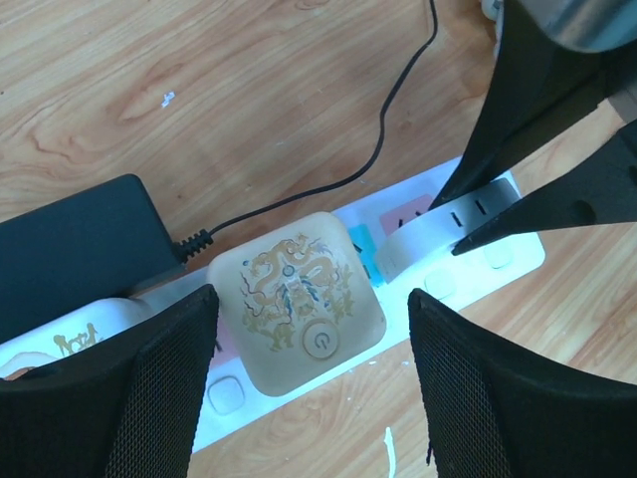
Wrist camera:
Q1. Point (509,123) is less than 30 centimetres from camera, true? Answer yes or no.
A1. yes

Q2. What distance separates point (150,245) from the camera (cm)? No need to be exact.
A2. From where the picture was taken, point (150,245) is about 17 centimetres away.

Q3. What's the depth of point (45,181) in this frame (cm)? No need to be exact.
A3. The camera is separated from point (45,181) by 22 centimetres.

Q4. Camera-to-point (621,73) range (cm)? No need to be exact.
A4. The camera sees point (621,73) at a depth of 11 centimetres.

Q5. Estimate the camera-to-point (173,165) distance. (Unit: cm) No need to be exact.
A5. The distance between the lens and point (173,165) is 24 centimetres.

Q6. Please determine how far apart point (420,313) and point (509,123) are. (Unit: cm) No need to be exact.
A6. The estimated distance from point (509,123) to point (420,313) is 6 centimetres.

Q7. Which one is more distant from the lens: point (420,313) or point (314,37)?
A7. When point (420,313) and point (314,37) are compared by camera distance, the farther is point (314,37).

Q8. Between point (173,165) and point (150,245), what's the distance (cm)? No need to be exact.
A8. The real-world distance between point (173,165) and point (150,245) is approximately 8 centimetres.

